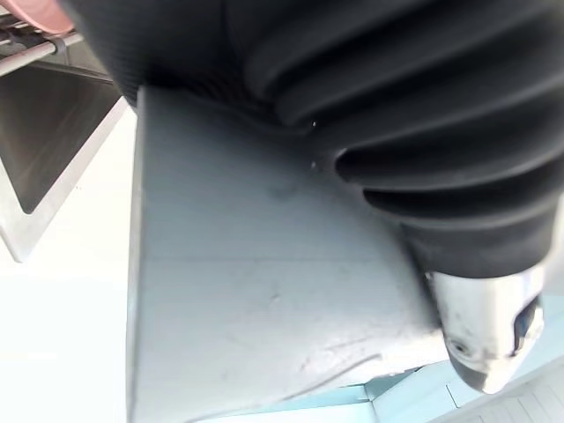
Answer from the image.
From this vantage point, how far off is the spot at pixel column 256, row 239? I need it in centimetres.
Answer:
6 cm from the camera.
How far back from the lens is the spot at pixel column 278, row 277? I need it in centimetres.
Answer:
Roughly 7 cm from the viewpoint.
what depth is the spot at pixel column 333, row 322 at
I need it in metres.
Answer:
0.07 m from the camera.
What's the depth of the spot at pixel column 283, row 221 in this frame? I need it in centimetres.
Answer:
Roughly 7 cm.
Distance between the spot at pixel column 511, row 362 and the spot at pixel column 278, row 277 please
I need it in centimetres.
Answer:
Somewhere around 8 cm.
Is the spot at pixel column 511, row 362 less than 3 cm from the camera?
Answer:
no
